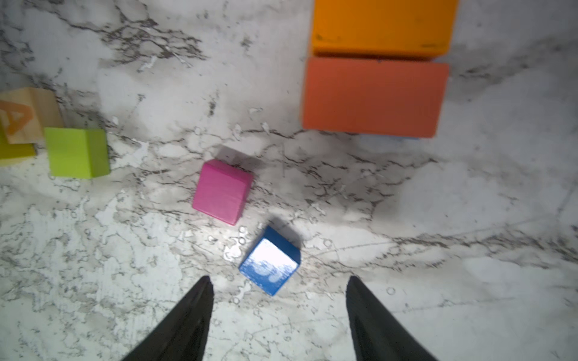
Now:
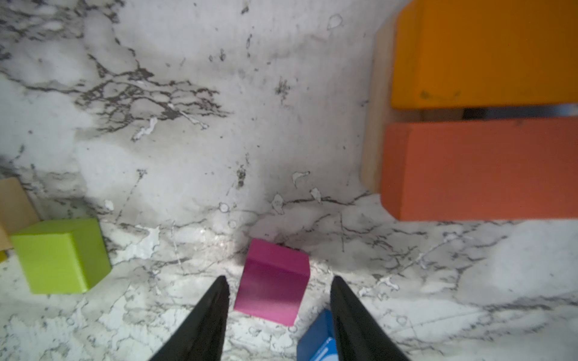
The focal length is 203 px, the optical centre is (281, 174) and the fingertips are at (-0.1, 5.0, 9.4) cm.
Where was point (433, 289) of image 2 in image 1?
[353, 218]
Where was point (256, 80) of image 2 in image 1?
[228, 34]
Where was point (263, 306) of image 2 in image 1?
[214, 205]
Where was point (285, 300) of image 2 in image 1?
[231, 202]
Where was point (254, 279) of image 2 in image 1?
[208, 184]
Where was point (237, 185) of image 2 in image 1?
[208, 114]
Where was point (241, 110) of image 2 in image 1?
[216, 56]
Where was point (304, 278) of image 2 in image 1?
[247, 187]
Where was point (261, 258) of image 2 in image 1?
[217, 167]
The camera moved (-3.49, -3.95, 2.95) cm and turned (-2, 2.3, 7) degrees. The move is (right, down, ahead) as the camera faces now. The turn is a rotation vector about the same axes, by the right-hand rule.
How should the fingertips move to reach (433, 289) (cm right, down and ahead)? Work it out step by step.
Same point in image 1: (353, 218)
Lens distortion: small
Corrected for the turn = (353, 218) rotated by (2, -2.3, -7) degrees = (348, 202)
Shift in y = 202 - 289 = -87 px
Pixels from centre = 202 - 174 = 28 px
Depth = (focal length * move down - pixels from centre * move ahead) / shift = (203 * (-3.95) - 28 * 2.95) / (-87) = (-801.85 - 82.6) / (-87) = -884.45 / (-87) = 10.2 cm
Right of the camera ~ 7.7 cm
Down from the camera ~ 5.5 cm
From the fingertips = (right, down, depth) - fingertips = (7.7, 5.5, 10.2) - (-0.1, 5.0, 9.4) = (7.8, 0.5, 0.8) cm
Between the fingers? no
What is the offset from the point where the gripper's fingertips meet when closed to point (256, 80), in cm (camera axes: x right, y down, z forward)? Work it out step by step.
Same point in image 1: (228, 34)
Lens distortion: small
Corrected for the turn = (228, 34) rotated by (2, -2.3, -7) degrees = (200, 30)
Shift in x = 200 - 256 = -56 px
Pixels from centre = 200 - 281 = -81 px
Depth = (focal length * move right - pixels from centre * move ahead) / shift = (203 * (-3.49) - (-81) * 2.95) / (-56) = (-708.47 - (-238.95)) / (-56) = -469.52 / (-56) = 8.4 cm
Right of the camera ~ -1.0 cm
Down from the camera ~ -3.6 cm
From the fingertips = (right, down, depth) - fingertips = (-1.0, -3.6, 8.4) - (-0.1, 5.0, 9.4) = (-0.9, -8.6, -1.0) cm
Between the fingers? no
